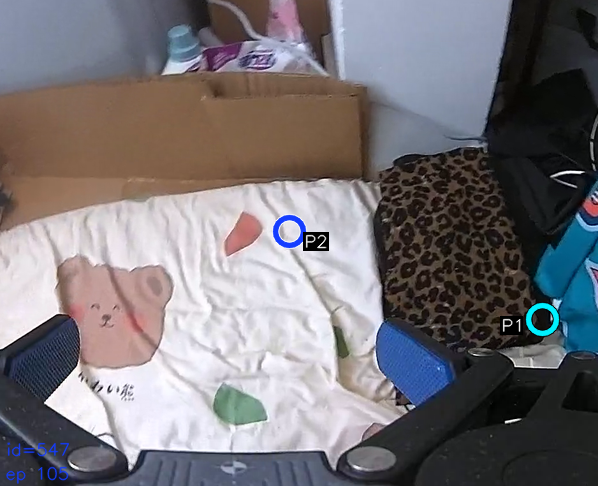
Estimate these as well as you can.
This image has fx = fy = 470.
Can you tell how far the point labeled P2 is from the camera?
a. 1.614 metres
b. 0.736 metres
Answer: b
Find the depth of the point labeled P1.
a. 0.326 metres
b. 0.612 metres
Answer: b
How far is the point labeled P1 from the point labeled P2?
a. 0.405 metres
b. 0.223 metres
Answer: a
